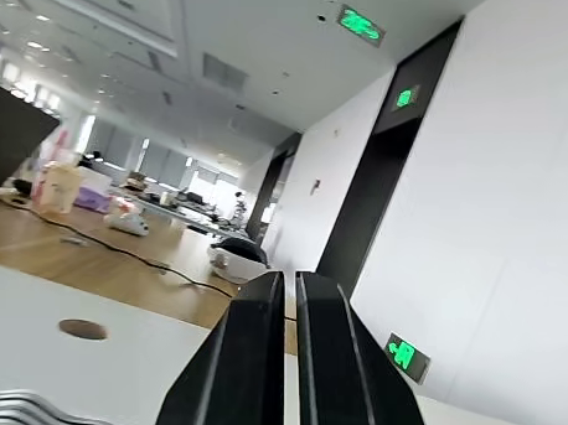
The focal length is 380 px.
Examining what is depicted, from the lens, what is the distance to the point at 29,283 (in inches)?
17.85

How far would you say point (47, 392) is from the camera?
0.264 meters

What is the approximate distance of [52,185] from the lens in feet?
3.072

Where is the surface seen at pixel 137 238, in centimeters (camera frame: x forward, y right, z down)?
(102.9, -39.6, 7.3)

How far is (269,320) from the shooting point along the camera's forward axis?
69 millimetres

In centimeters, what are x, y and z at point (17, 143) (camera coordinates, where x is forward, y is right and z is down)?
(76.7, -51.3, -13.1)

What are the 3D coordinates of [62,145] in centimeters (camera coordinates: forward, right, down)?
(101.9, -56.8, -16.8)

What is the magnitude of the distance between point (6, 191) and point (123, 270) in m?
0.553

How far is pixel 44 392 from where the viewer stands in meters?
0.262

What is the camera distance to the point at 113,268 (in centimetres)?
67.2

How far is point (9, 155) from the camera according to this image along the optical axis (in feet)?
2.545

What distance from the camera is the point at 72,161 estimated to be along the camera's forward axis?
0.984 m

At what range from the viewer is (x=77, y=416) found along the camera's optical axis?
0.811 feet

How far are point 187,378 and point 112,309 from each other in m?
0.465

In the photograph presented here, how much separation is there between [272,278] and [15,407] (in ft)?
0.820
